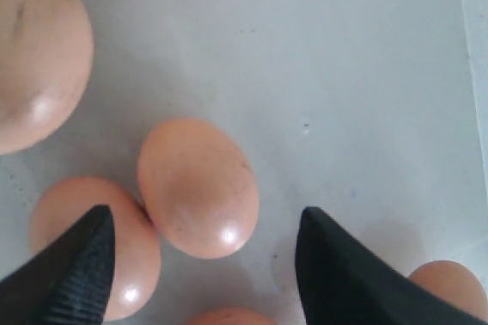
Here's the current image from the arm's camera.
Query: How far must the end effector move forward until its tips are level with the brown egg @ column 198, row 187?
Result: 0.8 in.
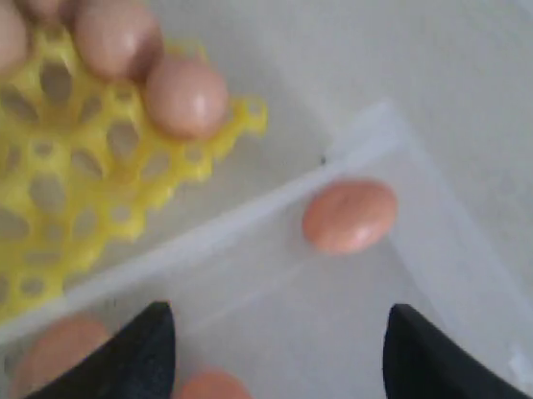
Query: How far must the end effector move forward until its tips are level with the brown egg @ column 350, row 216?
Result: 5.2 in.
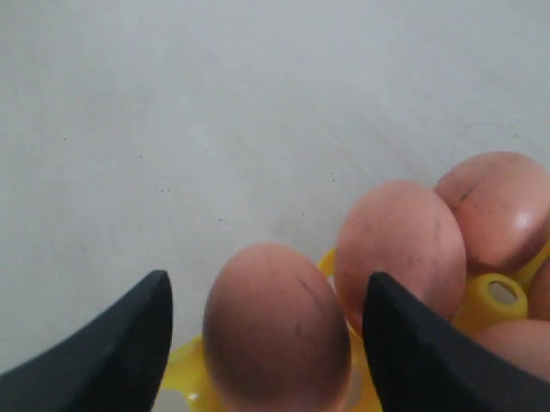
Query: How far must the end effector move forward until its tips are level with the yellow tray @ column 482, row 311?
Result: 0.5 in.
